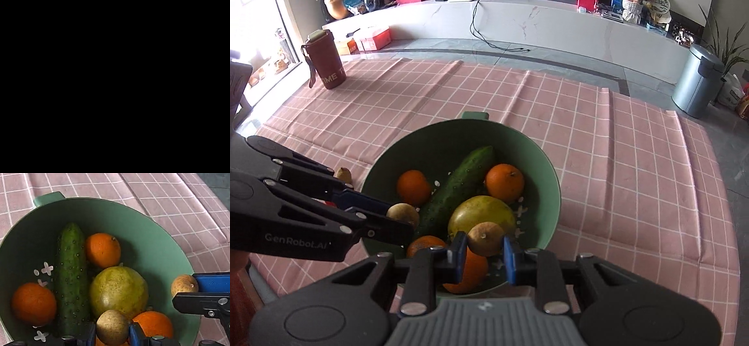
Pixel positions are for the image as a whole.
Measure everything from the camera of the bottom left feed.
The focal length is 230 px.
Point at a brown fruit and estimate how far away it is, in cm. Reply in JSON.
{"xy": [112, 327], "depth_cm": 13.7}
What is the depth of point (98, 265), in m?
0.250
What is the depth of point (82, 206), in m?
0.240
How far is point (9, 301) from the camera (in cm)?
18.3
